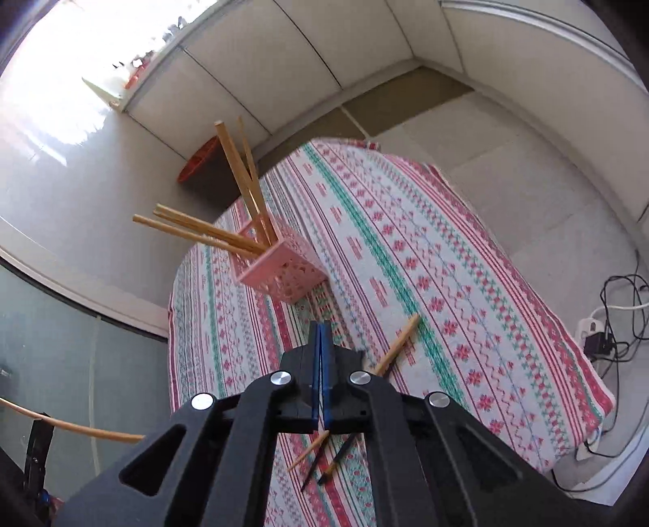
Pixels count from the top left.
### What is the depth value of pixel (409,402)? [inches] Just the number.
2.8

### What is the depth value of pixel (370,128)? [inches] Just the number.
33.0

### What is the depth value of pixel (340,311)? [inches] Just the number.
11.7

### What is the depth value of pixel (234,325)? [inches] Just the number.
15.2

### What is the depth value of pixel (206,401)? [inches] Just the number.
2.5

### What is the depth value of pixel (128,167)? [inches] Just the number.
27.1

